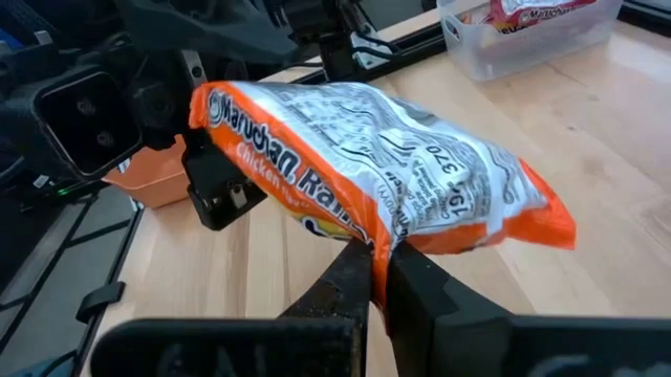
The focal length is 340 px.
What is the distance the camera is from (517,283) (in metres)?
0.26

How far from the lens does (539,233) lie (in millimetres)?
121

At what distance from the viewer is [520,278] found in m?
0.26

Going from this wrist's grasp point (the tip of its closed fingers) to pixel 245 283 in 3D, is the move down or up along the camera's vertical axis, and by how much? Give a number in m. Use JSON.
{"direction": "down", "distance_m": 0.077}

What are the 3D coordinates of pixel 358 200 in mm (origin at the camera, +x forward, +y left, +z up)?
(93, -6, -3)

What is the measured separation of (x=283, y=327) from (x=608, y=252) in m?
0.30

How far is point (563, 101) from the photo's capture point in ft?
1.23

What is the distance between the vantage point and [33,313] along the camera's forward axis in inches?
70.57

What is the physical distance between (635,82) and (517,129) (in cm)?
13.1

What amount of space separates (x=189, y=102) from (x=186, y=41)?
0.149 feet

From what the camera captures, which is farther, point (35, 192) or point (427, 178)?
point (35, 192)

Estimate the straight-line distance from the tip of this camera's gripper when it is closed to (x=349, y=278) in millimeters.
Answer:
36

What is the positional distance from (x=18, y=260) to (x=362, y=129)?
2.87 metres

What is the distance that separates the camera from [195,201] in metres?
0.21

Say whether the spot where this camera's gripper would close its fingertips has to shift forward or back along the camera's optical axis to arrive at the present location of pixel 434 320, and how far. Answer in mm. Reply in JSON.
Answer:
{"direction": "back", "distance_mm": 52}

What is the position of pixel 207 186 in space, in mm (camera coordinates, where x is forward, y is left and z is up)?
(197, 75, 2)

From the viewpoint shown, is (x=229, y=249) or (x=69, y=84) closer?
(x=69, y=84)

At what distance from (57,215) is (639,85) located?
319.3cm

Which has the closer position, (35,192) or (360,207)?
(360,207)

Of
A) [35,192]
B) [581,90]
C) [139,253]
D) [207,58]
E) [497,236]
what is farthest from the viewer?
[35,192]

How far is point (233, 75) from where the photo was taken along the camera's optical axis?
19.7cm

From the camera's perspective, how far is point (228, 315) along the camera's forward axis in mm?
326

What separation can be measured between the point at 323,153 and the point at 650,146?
0.35 meters

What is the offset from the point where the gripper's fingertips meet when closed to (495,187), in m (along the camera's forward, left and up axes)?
(0.003, -0.042, 0.019)

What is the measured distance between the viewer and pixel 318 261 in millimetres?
335

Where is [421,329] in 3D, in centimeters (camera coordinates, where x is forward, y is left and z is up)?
(6.3, -1.6, -2.6)

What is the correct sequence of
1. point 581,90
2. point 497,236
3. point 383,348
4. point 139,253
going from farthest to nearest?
point 139,253 > point 581,90 > point 383,348 > point 497,236
